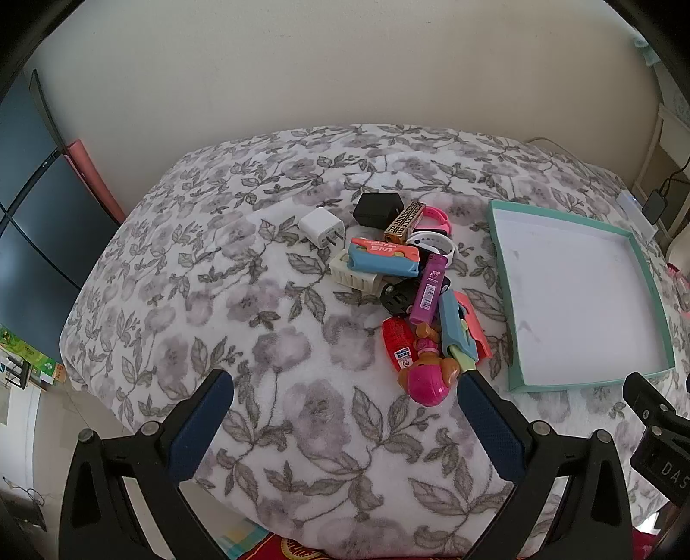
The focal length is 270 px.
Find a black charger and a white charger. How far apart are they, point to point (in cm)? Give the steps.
Black charger: pixel (377, 209), depth: about 30.1 cm
White charger: pixel (321, 226), depth: about 30.8 cm
Difference across the image: about 6.9 cm
Depth difference = 30.8 - 30.1 = 0.7 cm
Distance = sqrt(difference across the image^2 + depth difference^2) = sqrt(6.9^2 + 0.7^2) = 6.9 cm
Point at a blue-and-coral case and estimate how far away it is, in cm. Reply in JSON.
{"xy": [383, 261], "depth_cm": 24.2}
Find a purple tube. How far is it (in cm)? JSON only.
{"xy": [428, 289], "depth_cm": 22.7}
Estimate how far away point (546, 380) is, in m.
0.192
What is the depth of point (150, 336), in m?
0.298
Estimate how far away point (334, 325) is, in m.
0.265
